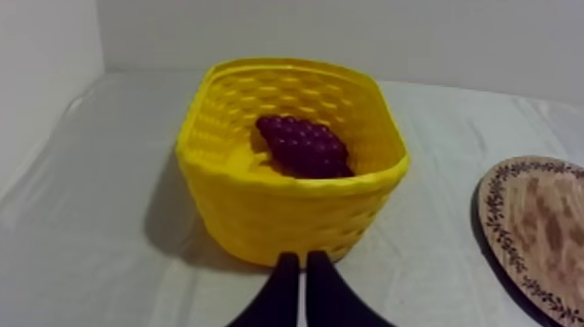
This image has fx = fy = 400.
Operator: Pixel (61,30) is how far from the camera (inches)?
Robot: 20.1in
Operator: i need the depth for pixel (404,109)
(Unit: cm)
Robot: 59.0cm
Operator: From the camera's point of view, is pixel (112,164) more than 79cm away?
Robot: no
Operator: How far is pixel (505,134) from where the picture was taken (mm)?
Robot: 542mm
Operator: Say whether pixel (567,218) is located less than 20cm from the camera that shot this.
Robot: no
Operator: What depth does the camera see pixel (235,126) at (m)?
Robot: 0.468m
